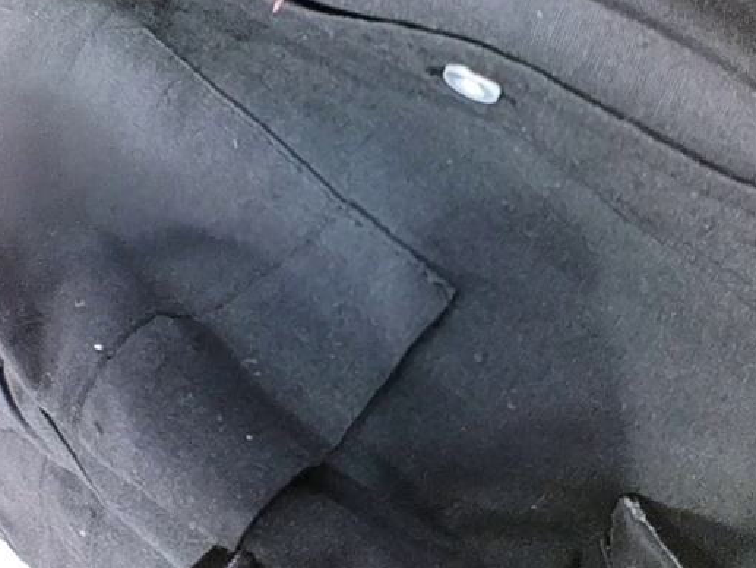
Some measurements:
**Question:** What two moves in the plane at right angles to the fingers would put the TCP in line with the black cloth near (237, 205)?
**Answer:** left 50 mm, up 56 mm

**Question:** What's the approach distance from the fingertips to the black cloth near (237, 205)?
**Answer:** roughly 42 mm

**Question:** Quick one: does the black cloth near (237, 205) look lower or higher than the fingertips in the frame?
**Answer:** higher

